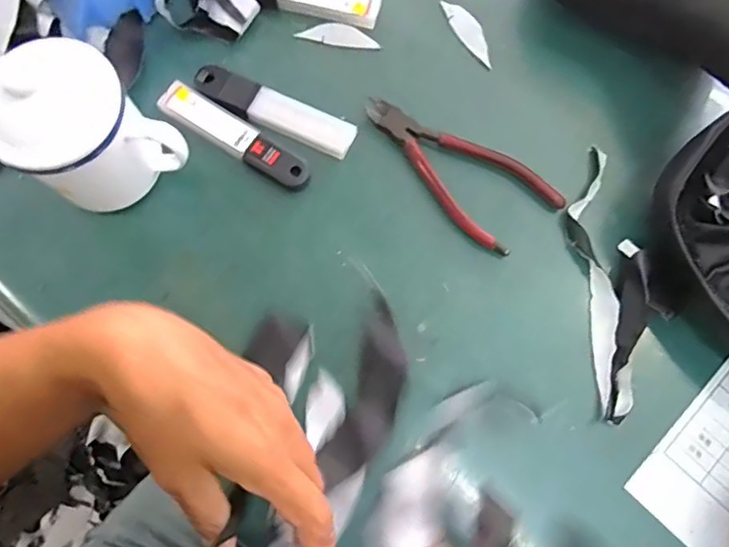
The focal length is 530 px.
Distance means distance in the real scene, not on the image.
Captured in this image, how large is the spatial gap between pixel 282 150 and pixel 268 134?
1.7 cm

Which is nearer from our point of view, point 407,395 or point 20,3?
point 407,395

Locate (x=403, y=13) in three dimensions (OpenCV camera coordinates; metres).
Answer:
(0.032, -0.210, 0.431)

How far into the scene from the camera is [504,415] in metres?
0.352

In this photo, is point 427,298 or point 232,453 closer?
point 232,453

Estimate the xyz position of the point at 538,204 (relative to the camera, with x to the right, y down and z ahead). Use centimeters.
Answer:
(12.8, -5.0, 39.1)

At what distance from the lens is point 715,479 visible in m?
0.347

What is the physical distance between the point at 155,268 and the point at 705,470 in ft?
1.306

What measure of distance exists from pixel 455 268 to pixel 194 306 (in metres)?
0.186

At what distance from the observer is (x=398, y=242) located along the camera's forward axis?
15.05 inches

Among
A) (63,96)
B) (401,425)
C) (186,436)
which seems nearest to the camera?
(186,436)

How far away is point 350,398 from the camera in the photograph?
358 millimetres

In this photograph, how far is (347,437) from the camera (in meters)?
0.348

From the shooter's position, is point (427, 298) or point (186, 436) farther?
point (427, 298)

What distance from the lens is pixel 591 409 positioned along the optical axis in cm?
35.4

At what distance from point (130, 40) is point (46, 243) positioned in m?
0.171

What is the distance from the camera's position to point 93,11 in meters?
0.391

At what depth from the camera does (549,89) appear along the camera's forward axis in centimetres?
42.1

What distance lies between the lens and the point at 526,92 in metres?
0.423

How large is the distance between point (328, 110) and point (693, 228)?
267 millimetres

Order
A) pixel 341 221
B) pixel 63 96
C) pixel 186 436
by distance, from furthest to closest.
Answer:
pixel 341 221 → pixel 63 96 → pixel 186 436

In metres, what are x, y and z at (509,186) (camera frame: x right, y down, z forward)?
(0.108, -0.065, 0.396)

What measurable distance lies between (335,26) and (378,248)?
0.619 feet
